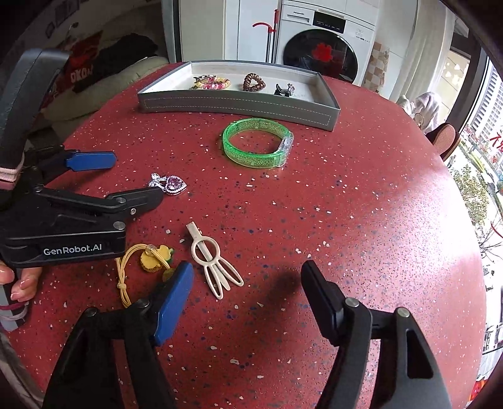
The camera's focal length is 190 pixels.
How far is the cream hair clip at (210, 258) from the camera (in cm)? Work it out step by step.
Actual size ≈ 5.3 cm
Edges: (188, 223), (230, 289)
Size in pixels = √((230 − 188)² + (289 − 223)²) = 78 px
Distance = focal length × actual size ÷ size in pixels = 190 × 5.3 ÷ 78 = 12.9 cm
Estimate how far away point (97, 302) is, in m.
0.103
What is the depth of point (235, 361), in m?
0.093
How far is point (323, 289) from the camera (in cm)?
7.9
